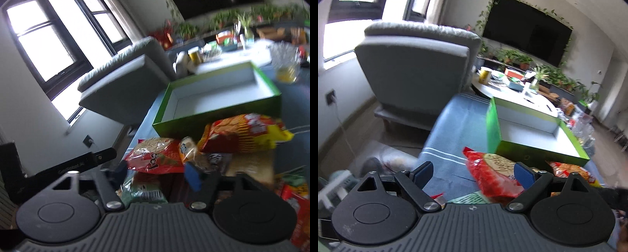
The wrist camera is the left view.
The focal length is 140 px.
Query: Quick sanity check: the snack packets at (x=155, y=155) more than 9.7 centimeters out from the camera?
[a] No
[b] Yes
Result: b
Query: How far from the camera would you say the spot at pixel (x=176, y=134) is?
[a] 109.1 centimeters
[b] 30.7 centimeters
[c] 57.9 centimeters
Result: b
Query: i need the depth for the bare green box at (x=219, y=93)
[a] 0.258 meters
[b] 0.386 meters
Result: b
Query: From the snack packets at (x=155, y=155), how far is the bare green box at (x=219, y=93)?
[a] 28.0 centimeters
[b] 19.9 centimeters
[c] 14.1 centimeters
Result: a
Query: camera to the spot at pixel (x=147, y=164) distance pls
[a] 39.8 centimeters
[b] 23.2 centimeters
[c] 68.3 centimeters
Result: b
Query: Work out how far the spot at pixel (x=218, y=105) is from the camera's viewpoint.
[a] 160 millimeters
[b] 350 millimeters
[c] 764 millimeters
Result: b
